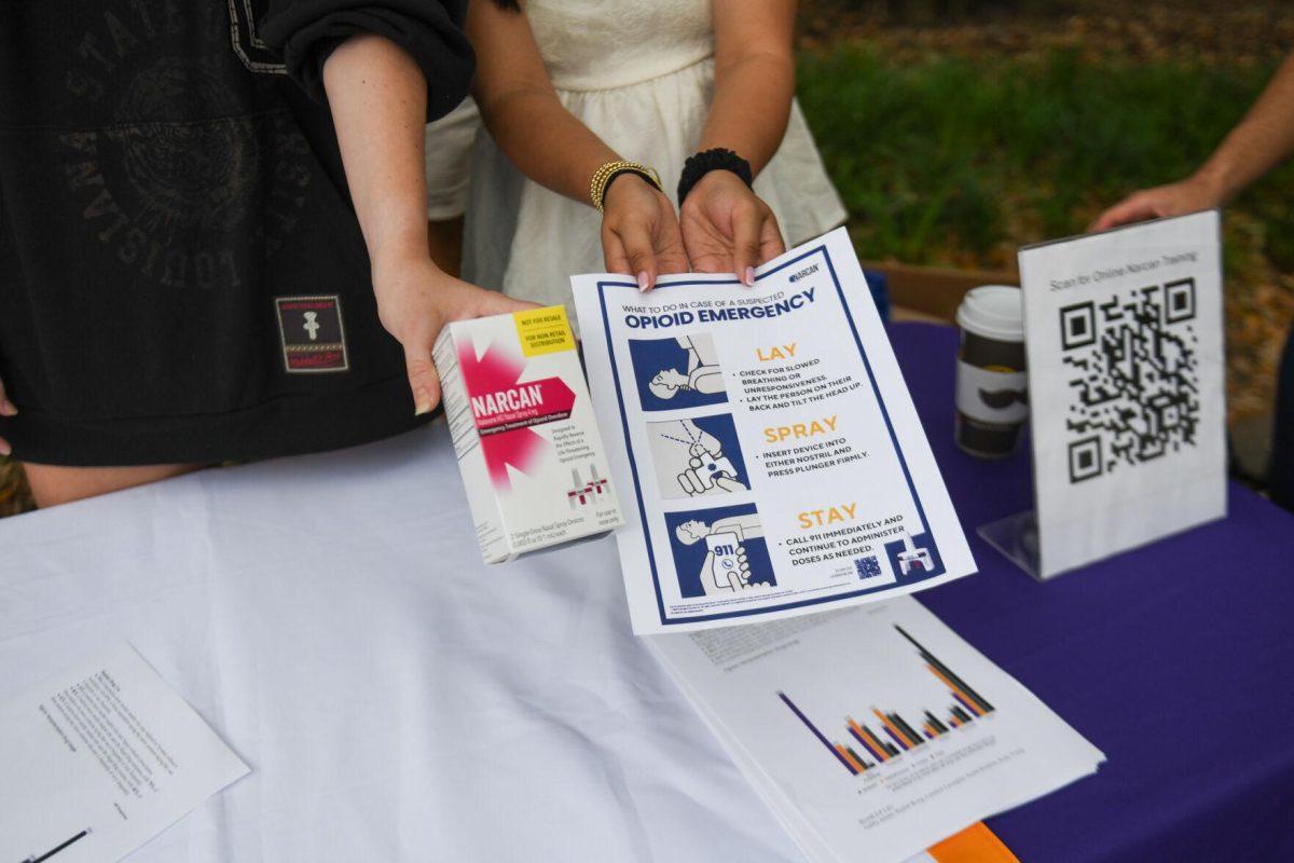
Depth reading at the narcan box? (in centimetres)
around 68.6 centimeters

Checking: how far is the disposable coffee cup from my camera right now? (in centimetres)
around 97.7 centimeters

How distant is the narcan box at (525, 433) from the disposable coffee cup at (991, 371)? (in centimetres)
around 45.1 centimeters

